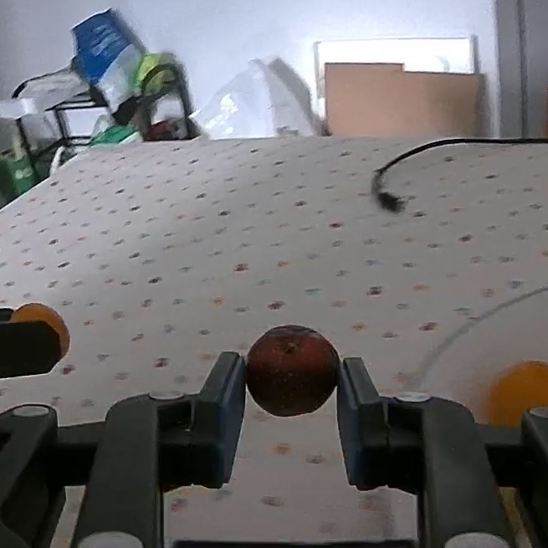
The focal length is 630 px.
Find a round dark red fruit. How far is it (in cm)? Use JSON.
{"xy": [289, 363], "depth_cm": 12.6}
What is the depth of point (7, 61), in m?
2.280
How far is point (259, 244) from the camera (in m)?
0.419
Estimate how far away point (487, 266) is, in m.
0.356
